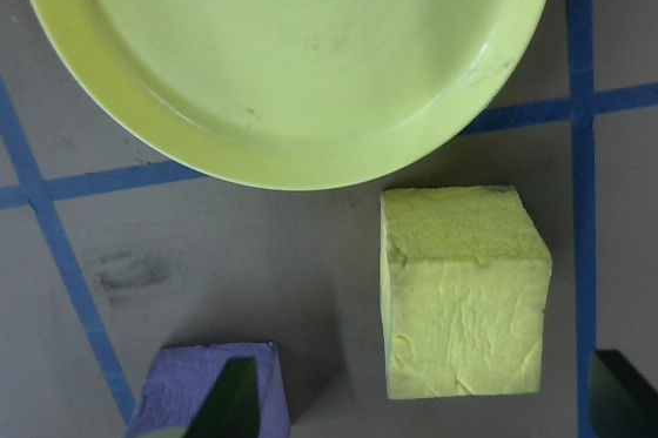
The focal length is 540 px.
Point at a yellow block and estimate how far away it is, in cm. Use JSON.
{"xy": [464, 292], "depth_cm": 19.0}
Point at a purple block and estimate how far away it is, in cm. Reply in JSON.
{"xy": [182, 381], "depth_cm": 24.5}
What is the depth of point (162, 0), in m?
0.205
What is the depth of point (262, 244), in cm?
24.8
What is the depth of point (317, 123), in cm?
21.8
